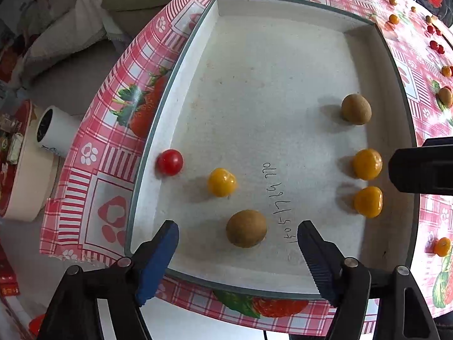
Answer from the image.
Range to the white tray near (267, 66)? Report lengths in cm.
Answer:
Approximately 17.0 centimeters.
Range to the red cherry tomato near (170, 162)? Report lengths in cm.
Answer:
Approximately 13.9 centimeters.
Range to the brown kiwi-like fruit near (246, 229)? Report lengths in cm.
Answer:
Approximately 11.5 centimeters.
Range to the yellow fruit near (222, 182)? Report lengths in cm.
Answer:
Approximately 13.1 centimeters.
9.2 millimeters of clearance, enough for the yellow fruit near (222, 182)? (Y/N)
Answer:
N.
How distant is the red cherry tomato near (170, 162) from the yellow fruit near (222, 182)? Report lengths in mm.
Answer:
Just about 43 millimeters.
